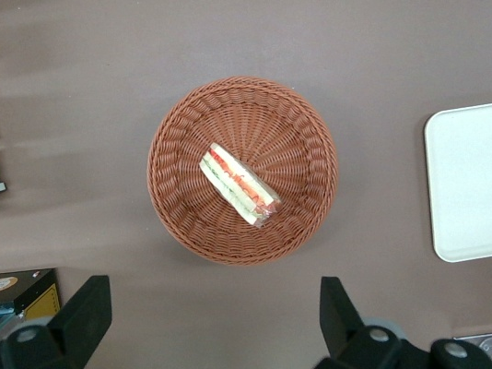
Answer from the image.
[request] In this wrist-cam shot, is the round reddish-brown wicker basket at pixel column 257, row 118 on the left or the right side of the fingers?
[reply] right
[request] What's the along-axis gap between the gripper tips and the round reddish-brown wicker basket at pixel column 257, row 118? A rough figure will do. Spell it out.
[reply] four hundred thirty-two millimetres
